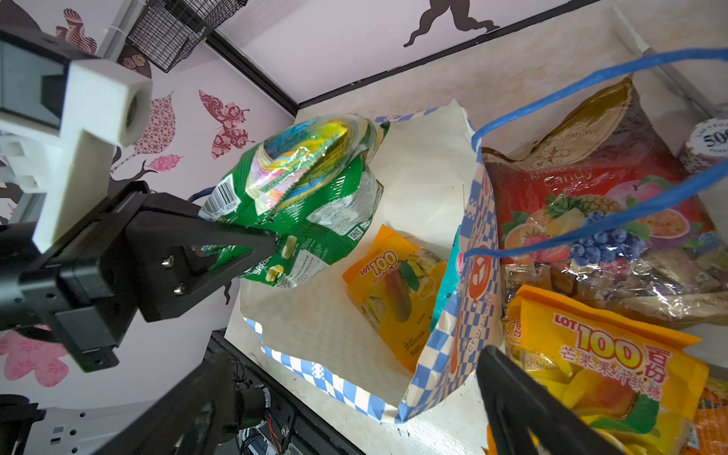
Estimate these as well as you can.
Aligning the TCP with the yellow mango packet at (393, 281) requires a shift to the right.
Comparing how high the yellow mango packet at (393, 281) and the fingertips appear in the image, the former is higher.
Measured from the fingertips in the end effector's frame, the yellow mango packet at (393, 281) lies 6.5 cm right, 17.6 cm down and 24.7 cm forward.
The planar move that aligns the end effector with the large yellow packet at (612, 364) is 21.1 cm right and 10.6 cm down.
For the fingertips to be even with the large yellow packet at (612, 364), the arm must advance 7.0 cm.
